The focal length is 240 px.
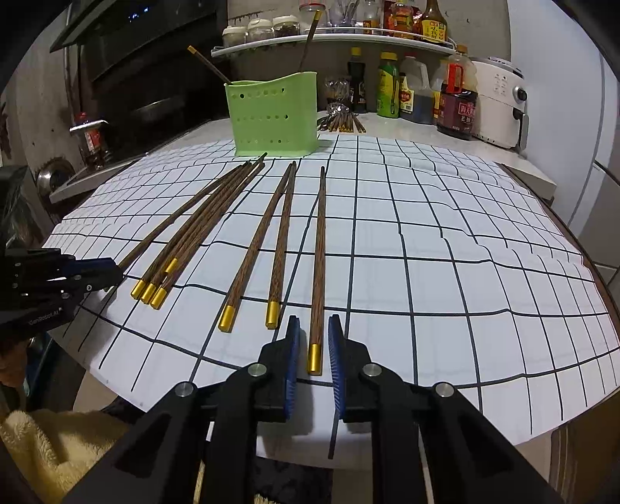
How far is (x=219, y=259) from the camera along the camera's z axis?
17.8cm

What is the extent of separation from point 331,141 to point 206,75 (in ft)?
2.434

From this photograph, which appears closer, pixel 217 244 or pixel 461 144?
pixel 217 244

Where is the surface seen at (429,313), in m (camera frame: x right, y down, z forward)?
(0.073, 0.031, 0.135)

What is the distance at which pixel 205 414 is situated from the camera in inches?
2.35

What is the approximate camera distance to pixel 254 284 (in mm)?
160

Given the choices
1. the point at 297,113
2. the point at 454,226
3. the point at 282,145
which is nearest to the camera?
the point at 454,226

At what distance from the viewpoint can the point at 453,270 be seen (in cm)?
15.7

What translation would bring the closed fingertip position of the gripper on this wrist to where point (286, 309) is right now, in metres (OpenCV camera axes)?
(-0.017, -0.009, 0.015)

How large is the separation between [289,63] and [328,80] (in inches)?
6.82

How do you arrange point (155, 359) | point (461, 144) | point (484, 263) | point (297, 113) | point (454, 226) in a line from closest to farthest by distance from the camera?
point (155, 359) < point (484, 263) < point (454, 226) < point (297, 113) < point (461, 144)

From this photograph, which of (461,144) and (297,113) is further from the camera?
(461,144)

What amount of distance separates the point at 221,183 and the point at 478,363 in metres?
0.325

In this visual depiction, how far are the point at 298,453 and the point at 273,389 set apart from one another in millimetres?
48

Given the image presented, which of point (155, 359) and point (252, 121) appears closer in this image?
point (155, 359)

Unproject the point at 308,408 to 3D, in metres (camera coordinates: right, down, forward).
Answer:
(-0.002, 0.069, 0.101)

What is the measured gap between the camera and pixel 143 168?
1.332ft

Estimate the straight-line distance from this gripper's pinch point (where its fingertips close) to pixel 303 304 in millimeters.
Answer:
23

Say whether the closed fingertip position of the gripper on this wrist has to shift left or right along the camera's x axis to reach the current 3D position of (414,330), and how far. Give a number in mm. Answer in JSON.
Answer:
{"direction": "right", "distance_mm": 58}

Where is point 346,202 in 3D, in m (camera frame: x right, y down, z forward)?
(0.033, -0.063, 0.233)

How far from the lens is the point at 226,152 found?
0.398 meters

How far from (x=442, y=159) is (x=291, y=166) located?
0.868ft

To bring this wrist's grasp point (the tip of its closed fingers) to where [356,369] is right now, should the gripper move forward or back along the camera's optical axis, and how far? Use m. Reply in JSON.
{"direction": "back", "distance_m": 0.054}

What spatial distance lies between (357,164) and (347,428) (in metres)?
0.309

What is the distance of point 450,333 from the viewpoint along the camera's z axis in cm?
12.4

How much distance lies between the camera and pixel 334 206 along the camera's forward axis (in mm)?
227

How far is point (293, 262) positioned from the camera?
0.571 ft
